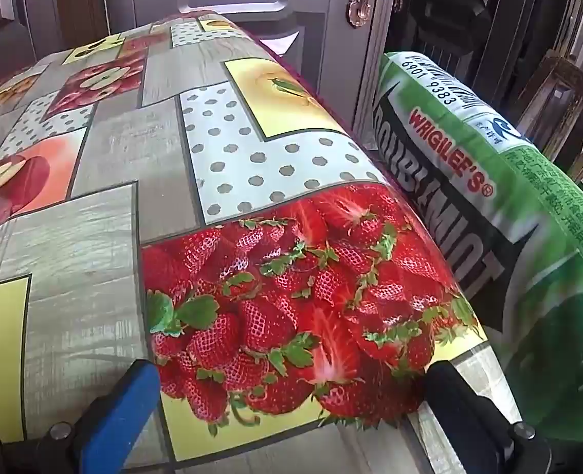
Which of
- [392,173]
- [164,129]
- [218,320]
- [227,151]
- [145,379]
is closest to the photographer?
[145,379]

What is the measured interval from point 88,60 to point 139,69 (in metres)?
0.186

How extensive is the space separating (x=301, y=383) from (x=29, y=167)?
26.1cm

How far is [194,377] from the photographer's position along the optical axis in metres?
0.105

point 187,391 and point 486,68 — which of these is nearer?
point 187,391

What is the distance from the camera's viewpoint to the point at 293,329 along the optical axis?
119 mm

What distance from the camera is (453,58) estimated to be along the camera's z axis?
4.262ft

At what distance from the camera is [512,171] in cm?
26.9

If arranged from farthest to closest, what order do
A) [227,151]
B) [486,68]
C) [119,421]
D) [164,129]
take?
[486,68]
[164,129]
[227,151]
[119,421]

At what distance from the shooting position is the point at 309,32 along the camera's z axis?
2.632 feet

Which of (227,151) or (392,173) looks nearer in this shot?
(227,151)

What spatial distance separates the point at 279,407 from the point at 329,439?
0.069ft

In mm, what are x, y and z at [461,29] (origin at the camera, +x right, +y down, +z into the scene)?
(836, -1069, 1163)

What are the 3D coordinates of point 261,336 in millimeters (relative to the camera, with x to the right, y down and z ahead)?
(-12, 38, 116)

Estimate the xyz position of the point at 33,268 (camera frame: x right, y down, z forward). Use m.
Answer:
(-0.141, 0.013, 0.130)

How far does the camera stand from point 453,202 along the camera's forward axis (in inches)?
13.29

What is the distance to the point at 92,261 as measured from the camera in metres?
0.136

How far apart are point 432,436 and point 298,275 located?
3.39 inches

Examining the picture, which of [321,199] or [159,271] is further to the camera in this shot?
[321,199]

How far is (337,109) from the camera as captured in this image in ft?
3.391

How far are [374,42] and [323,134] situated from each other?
0.884m

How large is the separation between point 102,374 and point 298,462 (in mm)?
83

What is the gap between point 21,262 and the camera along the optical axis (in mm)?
132
